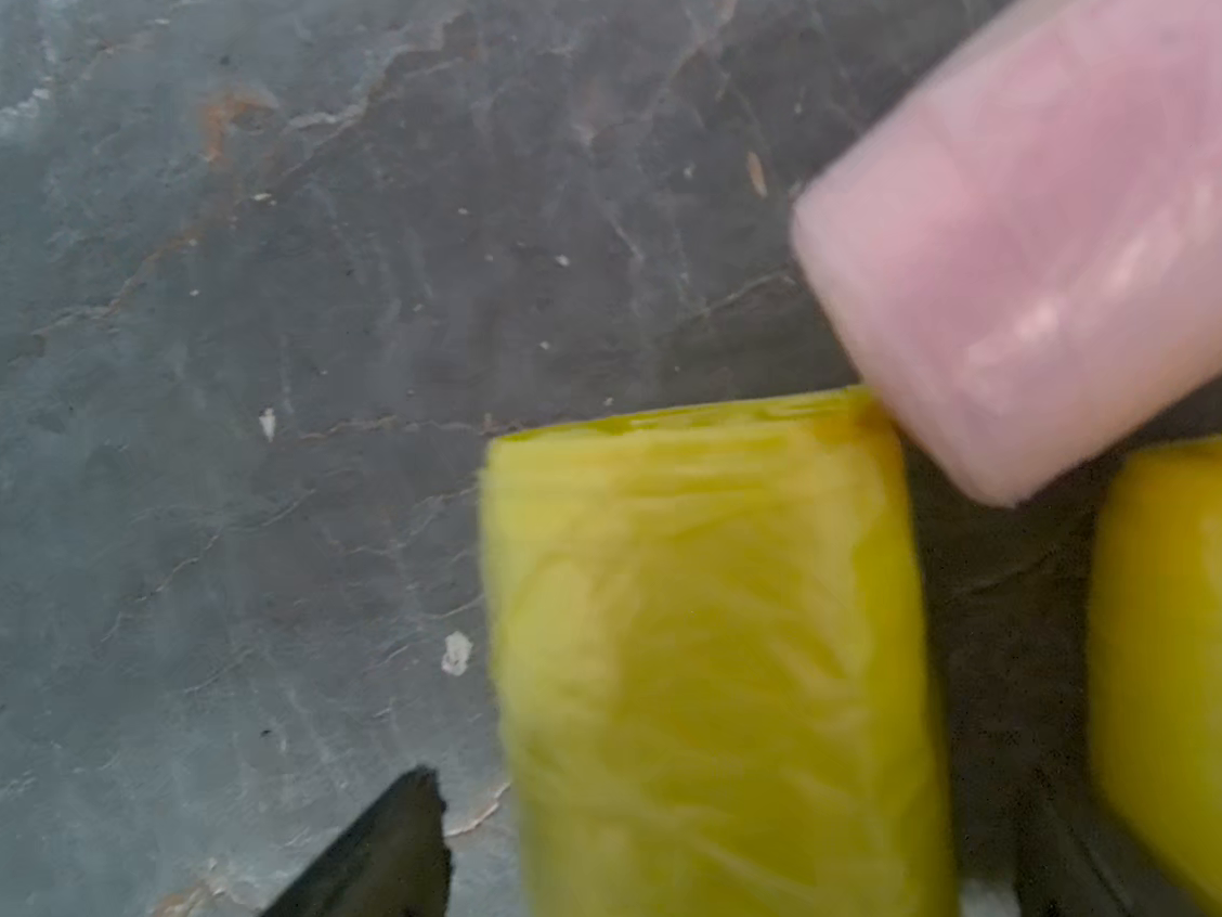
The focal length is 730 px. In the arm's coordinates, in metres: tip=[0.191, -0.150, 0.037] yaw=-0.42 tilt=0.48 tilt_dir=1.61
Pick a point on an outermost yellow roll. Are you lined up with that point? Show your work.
Outermost yellow roll: at (720, 705)
Going straight down, the gripper lands at: (720, 818)
Error right in the picture ~ 0.004 m
Error up in the picture ~ 0.021 m
Picture right, in the arm's axes = (cos(yaw), sin(yaw)) = (cos(-0.42), sin(-0.42)) = (0.913, -0.408)
Picture up, in the arm's axes = (-sin(yaw), cos(yaw)) = (0.408, 0.913)
Move = error right * picture right + error up * picture up = 0.004 * (0.913, -0.408) + 0.021 * (0.408, 0.913) = (0.012, 0.018) m
New position = tip + move = (0.191, -0.150) + (0.012, 0.018) = (0.203, -0.132) m
Length of the move = sqrt(0.012**2 + 0.018**2) = 0.022 m
Lined up (within 0.02 m)? 0.022 >= 0.02, so no
